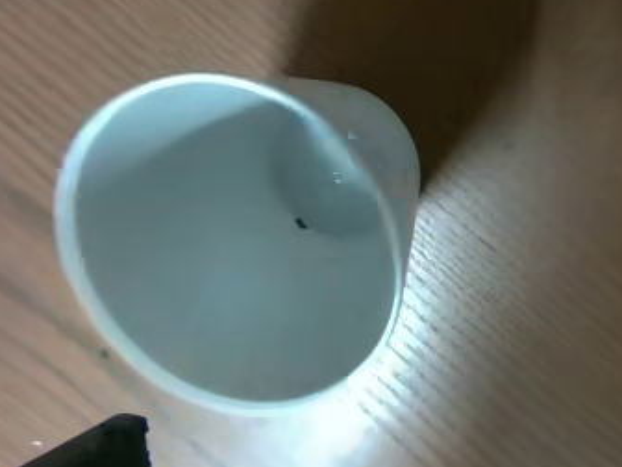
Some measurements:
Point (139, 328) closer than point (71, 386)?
yes

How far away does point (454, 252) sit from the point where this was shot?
roughly 0.201 m

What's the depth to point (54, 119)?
roughly 0.238 m

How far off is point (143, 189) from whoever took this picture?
roughly 0.147 m

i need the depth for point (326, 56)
roughly 0.194 m

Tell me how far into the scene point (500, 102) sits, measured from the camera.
roughly 0.180 m

